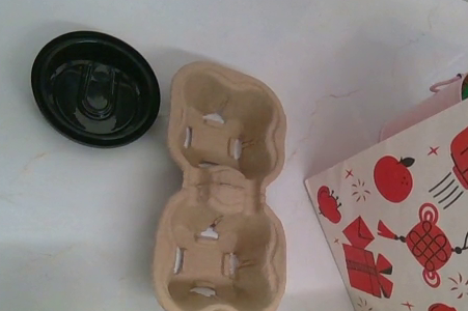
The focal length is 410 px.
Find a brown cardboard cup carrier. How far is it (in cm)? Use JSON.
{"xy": [219, 252], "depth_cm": 34.7}
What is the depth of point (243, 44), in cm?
41.7
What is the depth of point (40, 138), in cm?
30.0
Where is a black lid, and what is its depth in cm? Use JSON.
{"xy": [94, 87], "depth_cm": 32.1}
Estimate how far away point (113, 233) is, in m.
0.311
